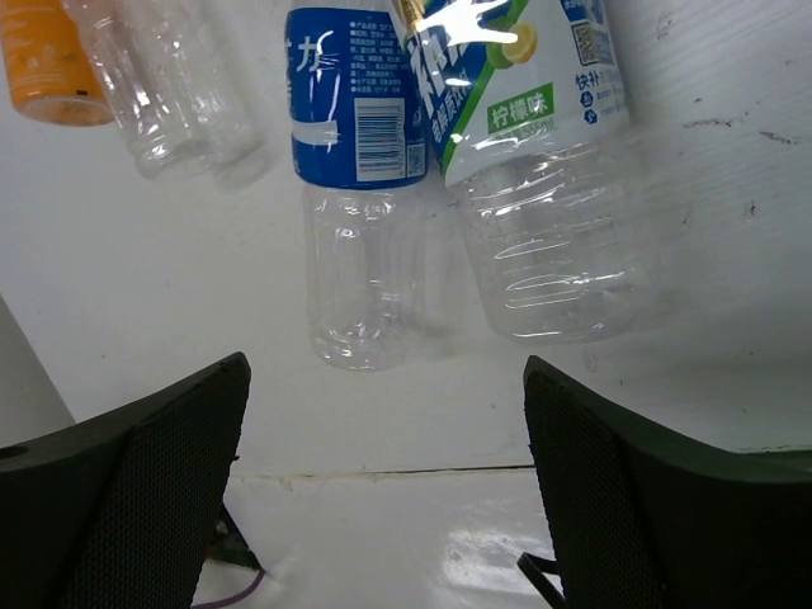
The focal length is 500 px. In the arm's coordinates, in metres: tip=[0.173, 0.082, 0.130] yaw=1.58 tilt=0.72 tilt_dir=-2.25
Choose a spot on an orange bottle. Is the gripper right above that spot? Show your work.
Orange bottle: at (55, 88)
Where the gripper would land: (500, 282)
Offset right in the image ≈ -0.295 m
Offset up in the image ≈ 0.070 m
Image right, in the arm's axes = (cos(yaw), sin(yaw)) = (cos(1.58), sin(1.58)) = (-0.009, 1.000)
Image up, in the arm's axes = (-sin(yaw), cos(yaw)) = (-1.000, -0.009)
Move = offset right × image right + offset up × image up = -0.295 × (-0.009, 1.000) + 0.070 × (-1.000, -0.009) = (-0.067, -0.296) m
Target = tip + move = (0.173, 0.082) + (-0.067, -0.296) = (0.106, -0.214) m
Distance to move = √((-0.067)² + (-0.296)²) = 0.303 m
Lined up (within 0.02 m)? 0.303 ≥ 0.02, so no
